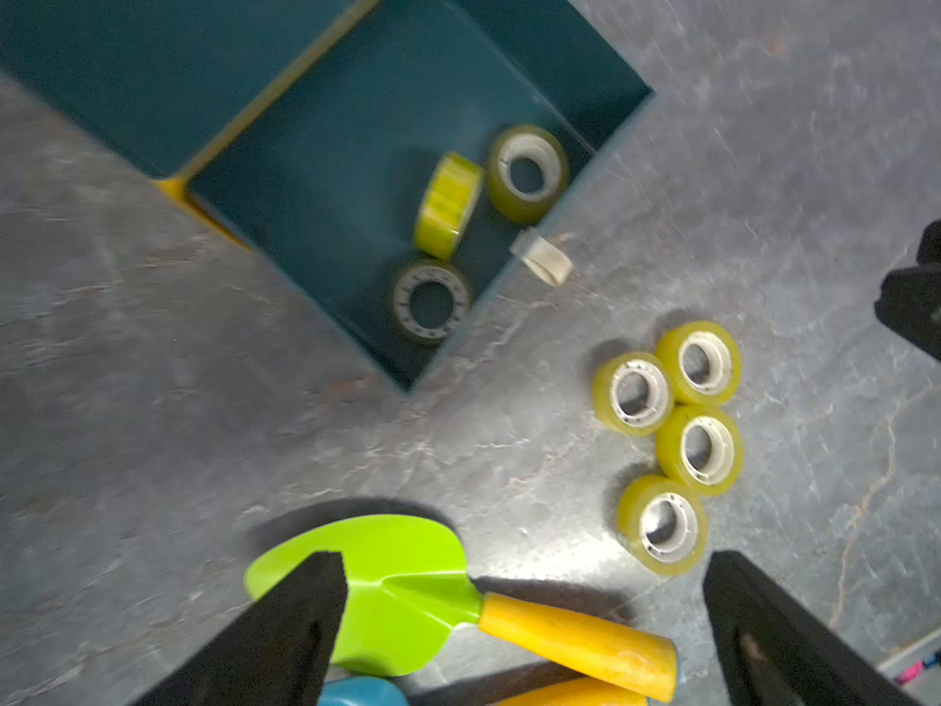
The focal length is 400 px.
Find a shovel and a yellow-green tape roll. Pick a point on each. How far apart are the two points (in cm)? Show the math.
Shovel: pixel (413, 594), depth: about 20.5 cm
Yellow-green tape roll: pixel (456, 182), depth: about 18.5 cm
Gap in the image plane: about 19.3 cm
Depth gap = 20.5 - 18.5 = 2.0 cm
Straight-line distance = sqrt(gap in the image plane^2 + depth gap^2) = sqrt(19.3^2 + 2.0^2) = 19.4 cm
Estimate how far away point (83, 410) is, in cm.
18.9
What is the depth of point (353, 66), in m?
0.226
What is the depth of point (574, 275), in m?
0.245
